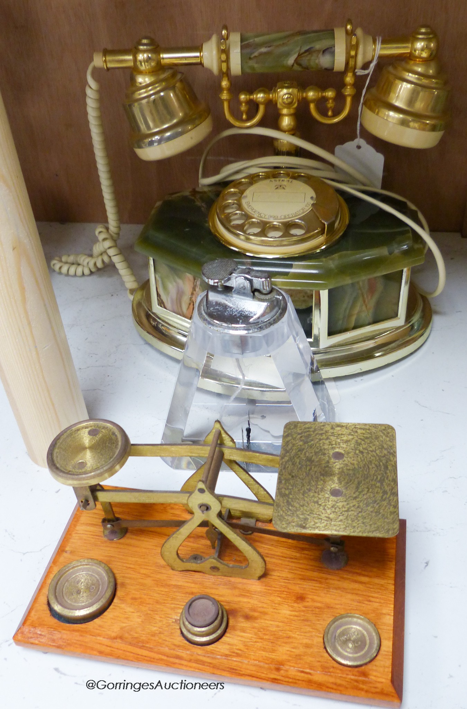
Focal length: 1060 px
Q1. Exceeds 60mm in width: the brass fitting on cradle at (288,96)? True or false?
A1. true

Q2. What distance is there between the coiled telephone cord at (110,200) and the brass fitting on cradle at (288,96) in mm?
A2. 159mm

